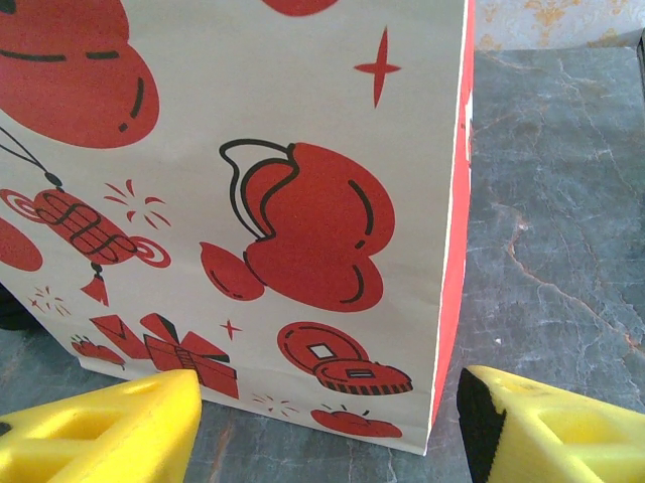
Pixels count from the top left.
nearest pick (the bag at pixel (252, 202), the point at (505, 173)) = the bag at pixel (252, 202)
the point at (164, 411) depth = 8.0 centimeters
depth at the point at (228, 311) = 13.6 centimeters
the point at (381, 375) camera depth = 13.6 centimeters
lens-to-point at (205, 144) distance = 8.7 centimeters
